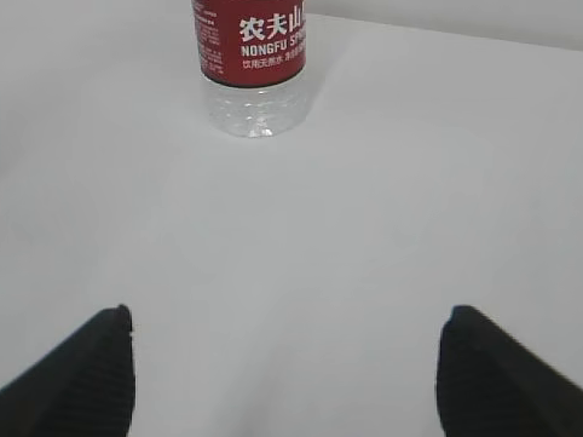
- Is the gap between the camera and the surface at (x=133, y=191) smaller than 20 centimetres?
= No.
- In the actual world, the surface at (x=301, y=105) is how far from the surface at (x=110, y=343)? Answer in cm.
= 27.6
- The surface at (x=258, y=348) is how far from the camera? Answer in cm.
= 24.0
- How far away from the viewer does the surface at (x=377, y=257) sit? Answer in cm.
= 27.7
- Give me the direct distance from the surface at (x=47, y=371) to the surface at (x=561, y=344). Answer in cm.
= 20.8
- Depth to the surface at (x=47, y=371), please. Answer in cm.
= 9.1
- What's the distance to the surface at (x=561, y=344) from the camera position? Answer in cm.
= 23.9
- Please report the distance between the lens and the surface at (x=110, y=343). Answer in cm.
= 10.3
